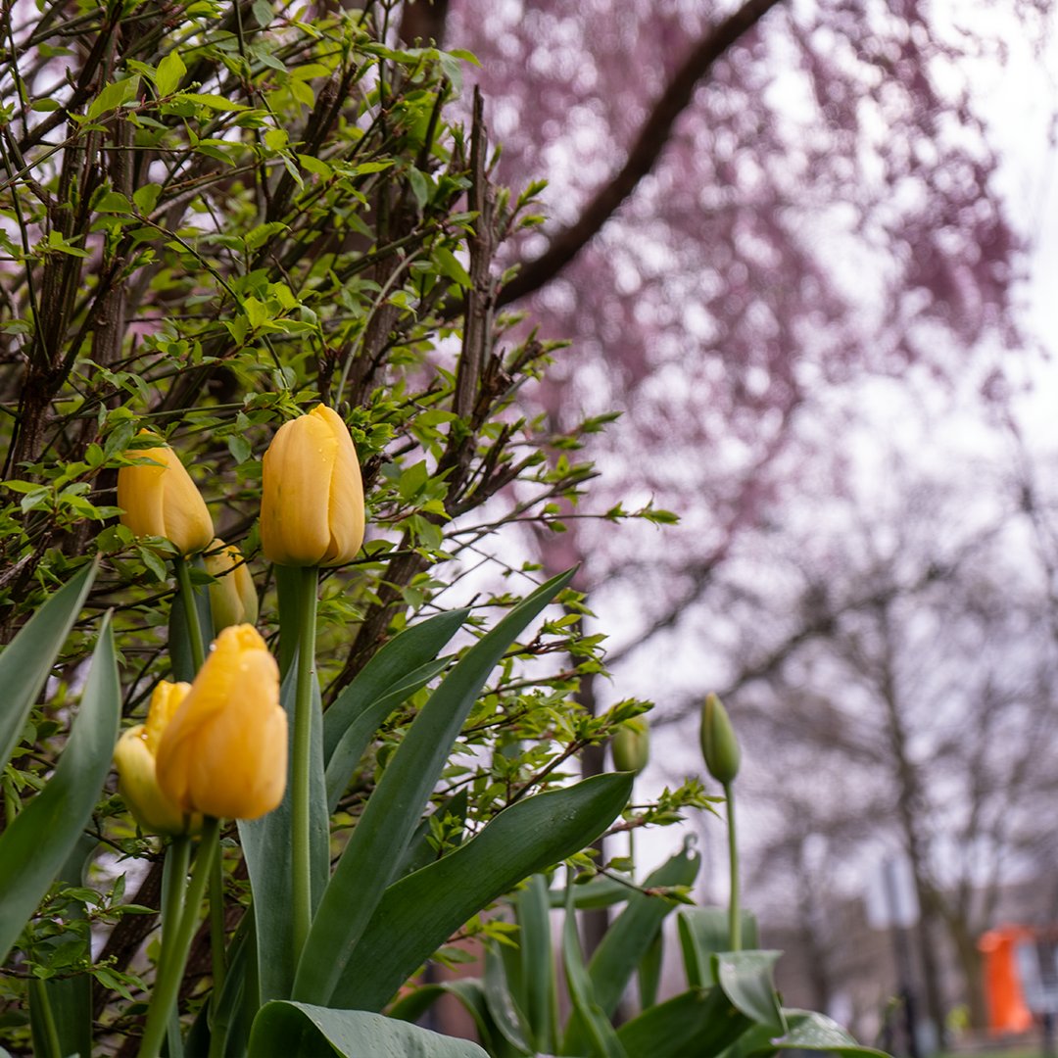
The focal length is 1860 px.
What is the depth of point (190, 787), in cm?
64.7
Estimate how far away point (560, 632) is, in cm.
97.4
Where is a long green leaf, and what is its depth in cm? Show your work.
Location: (401, 805)
Edge pixels: (296, 995), (563, 573)
Size in pixels = √((563 − 296)² + (995 − 573)²) = 499 px
Actual size ≈ 21.2 cm
Distance from the camera = focal length × actual size / size in pixels = 1860 × 21.2 / 499 = 79.0 cm
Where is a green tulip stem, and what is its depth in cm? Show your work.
Location: (303, 756)
Edge pixels: (296, 963), (309, 566)
Size in pixels = √((309 − 296)² + (963 − 566)²) = 397 px
Actual size ≈ 16.7 cm
Distance from the camera = focal length × actual size / size in pixels = 1860 × 16.7 / 397 = 78.2 cm
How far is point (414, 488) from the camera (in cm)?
91.1
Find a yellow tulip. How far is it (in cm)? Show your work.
Location: (227, 735)
Edge pixels: (213, 815), (247, 624)
Size in pixels = √((247 − 213)² + (815 − 624)²) = 194 px
Actual size ≈ 6.7 cm
Distance from the camera = focal length × actual size / size in pixels = 1860 × 6.7 / 194 = 64.2 cm
